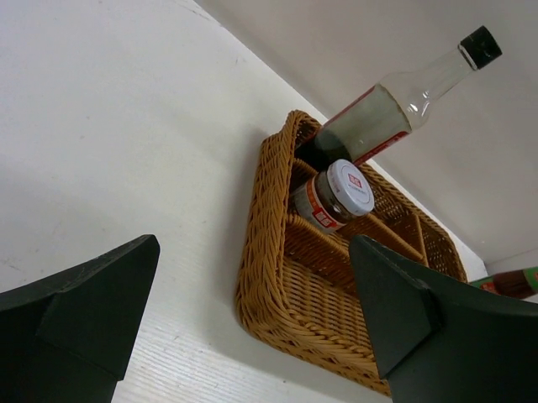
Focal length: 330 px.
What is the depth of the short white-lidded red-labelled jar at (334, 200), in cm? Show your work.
True size ≈ 5.6 cm
Opposite edges: (317, 175), (348, 221)
Apparent size = √((348 − 317)² + (221 − 175)²) = 55 px
Distance = focal length × true size / apparent size = 330 × 5.6 / 55 = 33.6 cm
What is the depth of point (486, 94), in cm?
58.1
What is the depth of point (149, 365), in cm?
22.7
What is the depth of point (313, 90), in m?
0.635
